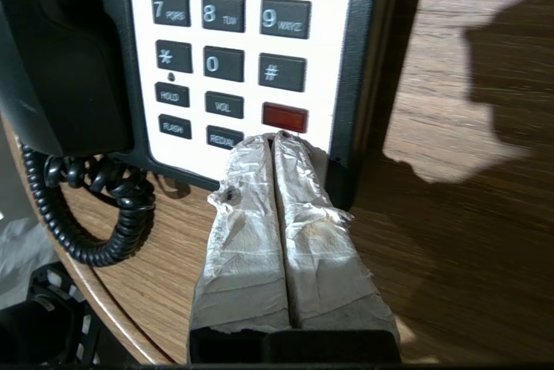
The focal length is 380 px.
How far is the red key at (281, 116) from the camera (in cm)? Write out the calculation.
True size ≈ 1.5 cm
Endpoints: (262, 113), (307, 122)
Size in the image = √((307 − 262)² + (122 − 113)²) = 46 px
Distance from the camera = focal length × true size ÷ size in the image = 380 × 1.5 ÷ 46 = 12.4 cm
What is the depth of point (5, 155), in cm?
57.1
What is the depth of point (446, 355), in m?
0.152
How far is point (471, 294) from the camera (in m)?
0.141
